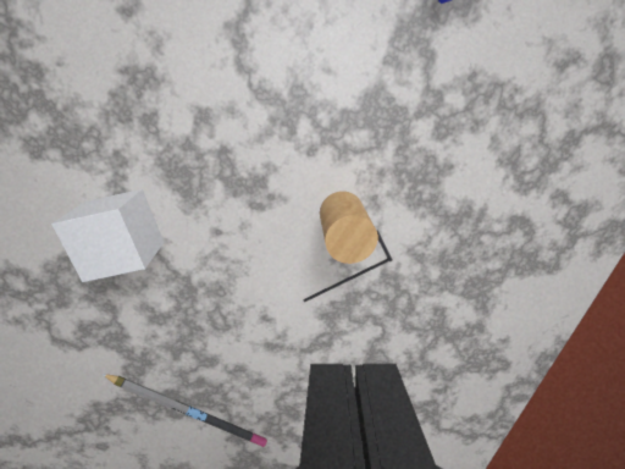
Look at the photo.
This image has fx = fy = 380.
Operator: Where along the depth axis is the cube seen at (110,236), counting from the camera?
Robot: about 20.6 cm
Operator: How much distance separates the camera from the hex key seen at (357,274)?
Robot: about 26.5 cm
Operator: Depth of the cylinder seen at (347,227) from the viewer?
Robot: about 20.5 cm
Operator: What depth would a depth sensor at the camera report for the pencil seen at (186,409)?
Robot: about 30.2 cm
